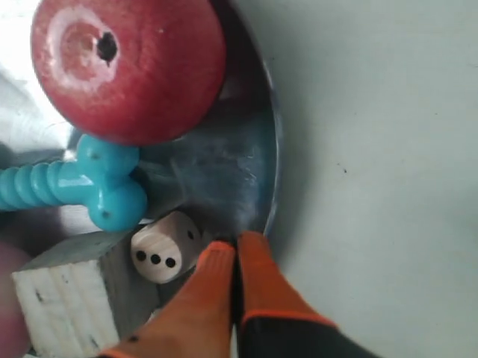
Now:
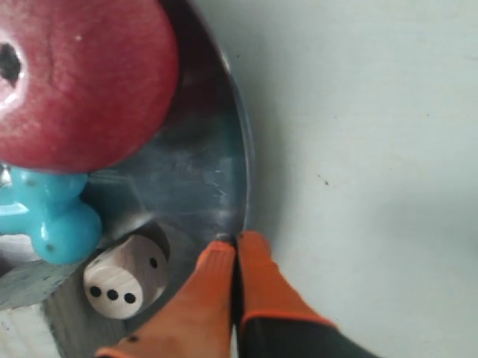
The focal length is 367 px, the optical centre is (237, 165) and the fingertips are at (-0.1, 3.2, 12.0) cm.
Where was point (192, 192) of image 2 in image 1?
[227, 175]
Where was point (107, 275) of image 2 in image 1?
[153, 241]
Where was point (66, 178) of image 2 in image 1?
[123, 154]
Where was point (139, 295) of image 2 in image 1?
[178, 260]
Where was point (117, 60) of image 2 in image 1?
[186, 50]
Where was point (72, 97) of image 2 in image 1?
[152, 76]
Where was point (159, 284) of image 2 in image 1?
[195, 254]
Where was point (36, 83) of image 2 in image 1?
[127, 64]
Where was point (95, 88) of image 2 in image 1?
[169, 71]
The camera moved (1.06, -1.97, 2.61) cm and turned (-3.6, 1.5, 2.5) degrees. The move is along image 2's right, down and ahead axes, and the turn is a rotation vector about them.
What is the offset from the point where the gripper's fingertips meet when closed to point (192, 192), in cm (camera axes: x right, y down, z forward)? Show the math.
Match in image 1: (227, 175)
Lens distortion: small
Corrected for the turn = (227, 175) rotated by (3.6, -1.5, -2.5) degrees = (217, 153)
Shift in y = 153 - 192 = -39 px
Pixels from centre = 153 - 165 = -12 px
Depth = (focal length * move down - pixels from centre * move ahead) / shift = (367 * (-1.97) - (-12) * 2.61) / (-39) = (-722.99 - (-31.32)) / (-39) = -691.67 / (-39) = 17.7 cm
Right of the camera = (x - centre x) * depth / focal length = (192 - 237) * 17.7 / 367 = -2.2 cm
Down from the camera = (y - centre y) * depth / focal length = (192 - 165) * 17.7 / 367 = 1.3 cm
Offset = (right, down, depth) - fingertips = (-2.2, 1.3, 17.7) - (-0.1, 3.2, 12.0) = (-2.1, -1.9, 5.7) cm
If I closed now, would that point be between the fingertips? no
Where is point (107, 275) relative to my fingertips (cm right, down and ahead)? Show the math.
Match in image 1: (153, 241)
Lens distortion: small
Corrected for the turn = (153, 241) rotated by (3.6, -1.5, -2.5) degrees = (147, 221)
Shift in y = 221 - 275 = -54 px
Pixels from centre = 221 - 165 = 56 px
Depth = (focal length * move down - pixels from centre * move ahead) / shift = (367 * (-1.97) - 56 * 2.61) / (-54) = (-722.99 - 146.16) / (-54) = -869.15 / (-54) = 16.1 cm
Right of the camera = (x - centre x) * depth / focal length = (107 - 237) * 16.1 / 367 = -5.7 cm
Down from the camera = (y - centre y) * depth / focal length = (275 - 165) * 16.1 / 367 = 4.8 cm
Offset = (right, down, depth) - fingertips = (-5.7, 4.8, 16.1) - (-0.1, 3.2, 12.0) = (-5.6, 1.6, 4.1) cm
If I closed now, would that point be between the fingertips? no
